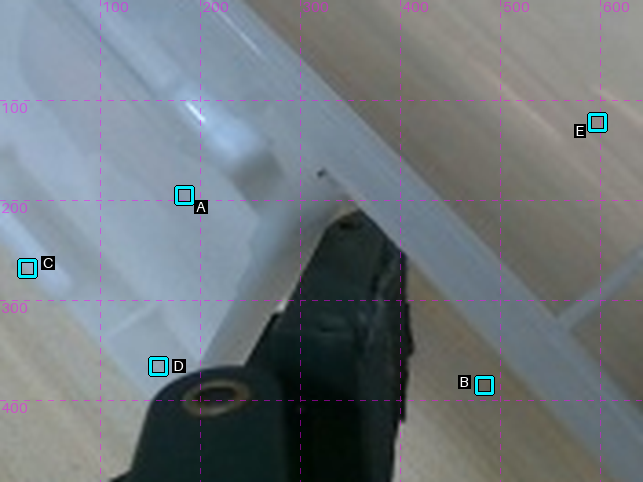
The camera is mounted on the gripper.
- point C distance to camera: 19 cm
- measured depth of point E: 16 cm
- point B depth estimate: 16 cm
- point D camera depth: 18 cm
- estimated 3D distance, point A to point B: 7 cm
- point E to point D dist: 11 cm
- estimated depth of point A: 18 cm
